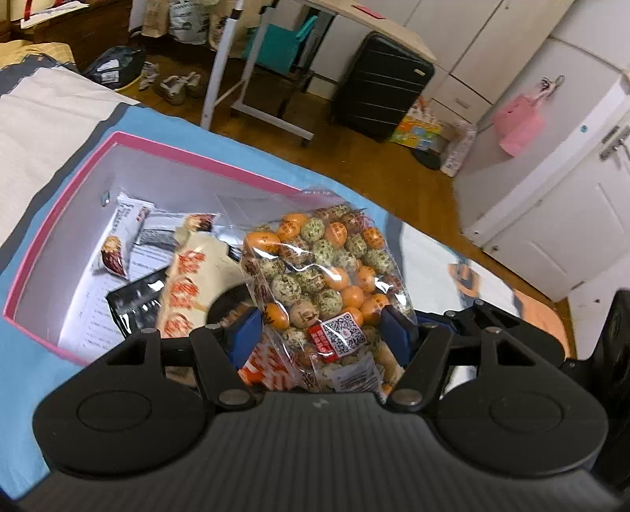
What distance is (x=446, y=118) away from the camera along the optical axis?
1.54 m

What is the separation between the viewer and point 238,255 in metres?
0.27

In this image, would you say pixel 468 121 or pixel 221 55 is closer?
pixel 221 55

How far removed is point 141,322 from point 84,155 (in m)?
0.30

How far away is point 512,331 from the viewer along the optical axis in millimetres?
158

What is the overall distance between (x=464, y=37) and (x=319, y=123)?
3.103 ft

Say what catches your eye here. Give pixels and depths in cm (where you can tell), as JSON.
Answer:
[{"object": "black packet", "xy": [133, 307], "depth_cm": 23.0}, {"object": "white sausage packet", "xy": [118, 240], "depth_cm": 25.5}, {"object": "blue sheet", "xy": [31, 354]}, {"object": "black suitcase", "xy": [382, 87], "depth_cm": 125.2}, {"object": "open pink box", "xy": [197, 157], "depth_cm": 25.8}]

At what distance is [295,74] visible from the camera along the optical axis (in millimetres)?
1286

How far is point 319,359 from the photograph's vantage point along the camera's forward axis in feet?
0.47

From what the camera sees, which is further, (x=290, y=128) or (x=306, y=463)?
(x=290, y=128)

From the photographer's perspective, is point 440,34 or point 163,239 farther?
point 440,34

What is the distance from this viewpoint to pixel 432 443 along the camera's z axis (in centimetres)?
4.4

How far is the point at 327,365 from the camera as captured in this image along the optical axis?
143 millimetres

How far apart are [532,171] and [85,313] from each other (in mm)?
1475

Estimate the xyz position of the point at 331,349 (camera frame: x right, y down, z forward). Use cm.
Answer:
(0.6, 5.5, 14.5)

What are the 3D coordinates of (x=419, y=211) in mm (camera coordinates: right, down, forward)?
(482, -149, 1348)

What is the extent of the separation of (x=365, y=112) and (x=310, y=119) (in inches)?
10.98

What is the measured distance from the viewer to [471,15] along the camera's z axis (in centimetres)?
101.3
